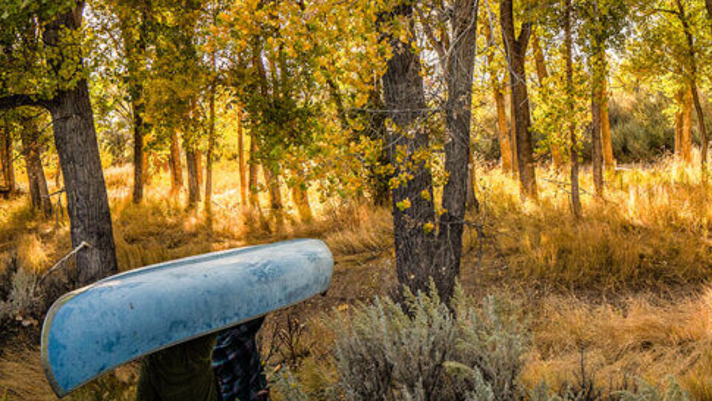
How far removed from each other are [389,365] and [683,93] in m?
16.1

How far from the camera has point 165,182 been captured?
26645mm

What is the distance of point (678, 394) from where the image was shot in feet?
7.38

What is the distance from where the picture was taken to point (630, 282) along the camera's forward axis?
27.1 ft

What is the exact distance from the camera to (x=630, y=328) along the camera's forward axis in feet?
18.9

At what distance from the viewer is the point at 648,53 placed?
36.8 ft

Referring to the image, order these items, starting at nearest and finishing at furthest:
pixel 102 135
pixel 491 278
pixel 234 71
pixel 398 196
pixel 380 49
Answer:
pixel 380 49, pixel 398 196, pixel 491 278, pixel 234 71, pixel 102 135

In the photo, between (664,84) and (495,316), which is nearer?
(495,316)

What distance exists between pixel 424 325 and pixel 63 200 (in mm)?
20019

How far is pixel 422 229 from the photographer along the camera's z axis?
16.8ft

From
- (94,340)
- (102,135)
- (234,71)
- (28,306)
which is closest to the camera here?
(94,340)

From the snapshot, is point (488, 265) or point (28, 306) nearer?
point (28, 306)

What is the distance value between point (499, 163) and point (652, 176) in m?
8.02

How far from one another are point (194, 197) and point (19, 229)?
382 centimetres

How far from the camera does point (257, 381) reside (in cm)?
397

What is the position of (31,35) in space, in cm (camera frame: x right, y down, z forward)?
(-402, -223, 868)

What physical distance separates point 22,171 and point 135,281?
111 ft

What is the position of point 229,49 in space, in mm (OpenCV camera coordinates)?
(-2347, -3104, 12343)

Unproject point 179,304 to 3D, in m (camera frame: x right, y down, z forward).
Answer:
(-0.80, 0.49, 3.29)

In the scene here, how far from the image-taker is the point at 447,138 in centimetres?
460

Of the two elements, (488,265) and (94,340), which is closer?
(94,340)

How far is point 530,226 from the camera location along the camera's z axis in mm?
10269

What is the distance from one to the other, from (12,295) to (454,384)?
580cm
